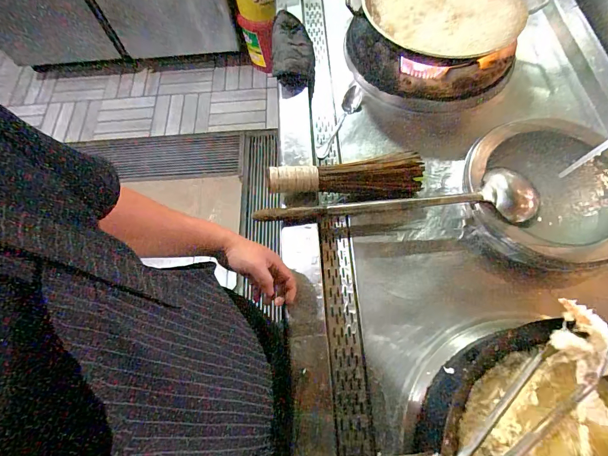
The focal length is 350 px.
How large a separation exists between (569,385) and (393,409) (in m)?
0.24

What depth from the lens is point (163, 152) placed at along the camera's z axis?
184.5 centimetres

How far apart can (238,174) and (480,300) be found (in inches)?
49.17

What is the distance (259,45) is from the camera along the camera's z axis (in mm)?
1787

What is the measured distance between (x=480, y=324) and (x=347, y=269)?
244mm

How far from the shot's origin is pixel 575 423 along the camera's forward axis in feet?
1.47

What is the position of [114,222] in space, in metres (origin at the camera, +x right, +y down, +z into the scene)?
(-0.255, -0.007, 0.475)

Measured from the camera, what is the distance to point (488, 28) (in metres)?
0.74

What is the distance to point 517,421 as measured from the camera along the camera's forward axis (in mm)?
454

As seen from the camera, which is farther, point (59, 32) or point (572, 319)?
point (59, 32)

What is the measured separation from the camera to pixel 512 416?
0.46 meters

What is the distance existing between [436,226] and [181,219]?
1.541 feet

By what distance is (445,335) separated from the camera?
0.60 meters

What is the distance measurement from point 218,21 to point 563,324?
2003 mm

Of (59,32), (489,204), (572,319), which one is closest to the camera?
(572,319)

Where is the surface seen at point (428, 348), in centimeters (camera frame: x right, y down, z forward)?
(20.9, 20.1, 59.0)

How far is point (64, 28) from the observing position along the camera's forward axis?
1.90m

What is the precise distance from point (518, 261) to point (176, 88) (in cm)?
195.3

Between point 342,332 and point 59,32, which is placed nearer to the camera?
point 342,332

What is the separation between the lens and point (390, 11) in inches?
30.38

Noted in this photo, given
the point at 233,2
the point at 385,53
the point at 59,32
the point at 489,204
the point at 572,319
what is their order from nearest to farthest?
the point at 572,319
the point at 489,204
the point at 385,53
the point at 233,2
the point at 59,32

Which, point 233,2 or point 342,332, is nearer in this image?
point 342,332

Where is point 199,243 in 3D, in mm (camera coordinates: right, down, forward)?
(-156, 22, 525)
